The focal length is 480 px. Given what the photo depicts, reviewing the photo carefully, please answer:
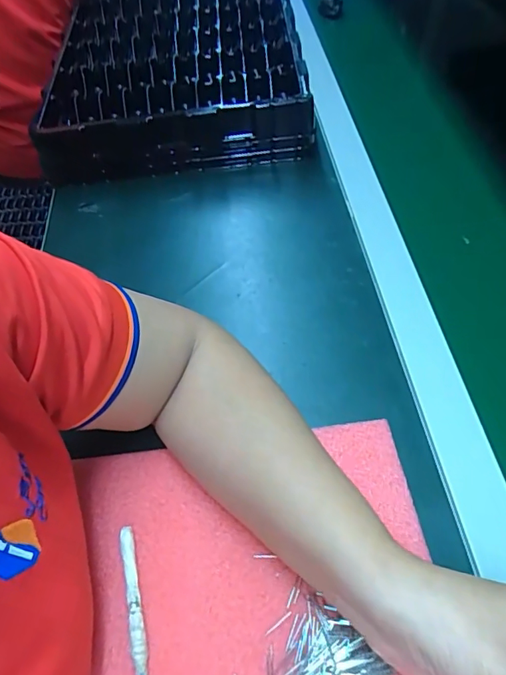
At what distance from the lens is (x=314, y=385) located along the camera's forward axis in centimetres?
42.7

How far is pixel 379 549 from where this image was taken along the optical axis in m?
0.265

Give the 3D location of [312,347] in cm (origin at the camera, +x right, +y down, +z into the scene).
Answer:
(5.4, 0.9, 44.5)

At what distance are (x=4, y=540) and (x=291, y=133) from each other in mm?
508

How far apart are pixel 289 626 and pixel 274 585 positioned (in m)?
0.025

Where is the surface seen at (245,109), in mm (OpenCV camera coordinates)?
(-9, -258, 550)

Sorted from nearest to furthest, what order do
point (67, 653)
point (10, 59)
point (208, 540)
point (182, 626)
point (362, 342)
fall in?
point (67, 653) → point (182, 626) → point (208, 540) → point (362, 342) → point (10, 59)

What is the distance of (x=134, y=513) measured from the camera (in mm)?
347

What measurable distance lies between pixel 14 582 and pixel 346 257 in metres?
0.396

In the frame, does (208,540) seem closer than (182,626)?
No

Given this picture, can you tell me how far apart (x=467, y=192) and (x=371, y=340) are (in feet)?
1.797

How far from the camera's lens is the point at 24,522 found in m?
0.229

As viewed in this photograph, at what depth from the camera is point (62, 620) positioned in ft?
0.800

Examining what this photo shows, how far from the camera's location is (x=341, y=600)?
0.871ft

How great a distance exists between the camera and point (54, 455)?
27.6 cm

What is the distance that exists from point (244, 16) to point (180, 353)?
629 mm

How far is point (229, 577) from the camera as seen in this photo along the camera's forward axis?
0.320m

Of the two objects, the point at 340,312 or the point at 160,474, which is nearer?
the point at 160,474

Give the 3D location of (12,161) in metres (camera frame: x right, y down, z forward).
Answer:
(-0.502, -0.365, 0.984)

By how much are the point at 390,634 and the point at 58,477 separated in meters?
0.200

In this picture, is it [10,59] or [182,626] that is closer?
[182,626]

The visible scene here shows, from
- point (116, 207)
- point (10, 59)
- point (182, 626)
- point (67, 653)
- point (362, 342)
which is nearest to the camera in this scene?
point (67, 653)

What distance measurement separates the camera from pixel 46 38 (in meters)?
0.822
